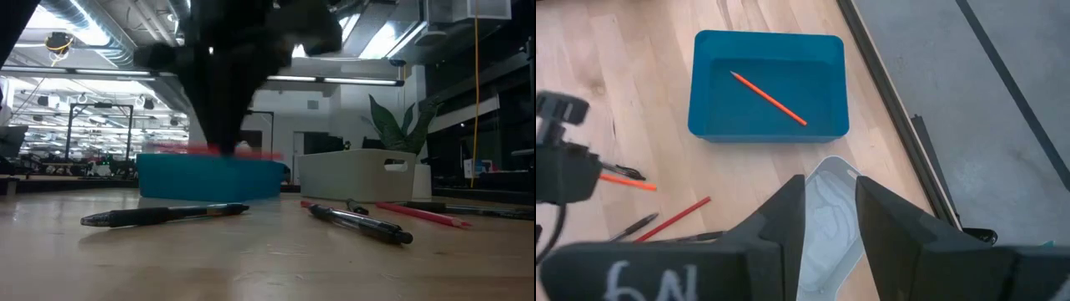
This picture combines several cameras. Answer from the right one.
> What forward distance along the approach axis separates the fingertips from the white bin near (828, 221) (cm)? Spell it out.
Thirty centimetres.
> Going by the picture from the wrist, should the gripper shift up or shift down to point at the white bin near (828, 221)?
Down.
